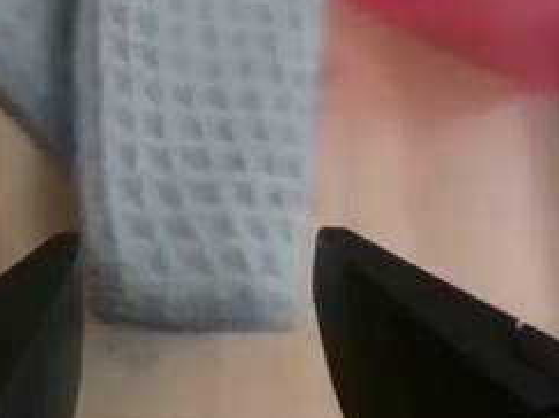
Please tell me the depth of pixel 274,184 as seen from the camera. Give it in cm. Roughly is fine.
About 14 cm.
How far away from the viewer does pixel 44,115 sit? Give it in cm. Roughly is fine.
About 12 cm.
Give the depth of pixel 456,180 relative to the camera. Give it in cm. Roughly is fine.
About 27 cm.
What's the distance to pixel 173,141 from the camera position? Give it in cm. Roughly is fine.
About 13 cm.
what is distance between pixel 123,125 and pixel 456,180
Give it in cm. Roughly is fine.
About 17 cm.
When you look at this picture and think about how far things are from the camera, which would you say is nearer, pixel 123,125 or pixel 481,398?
Pixel 481,398.
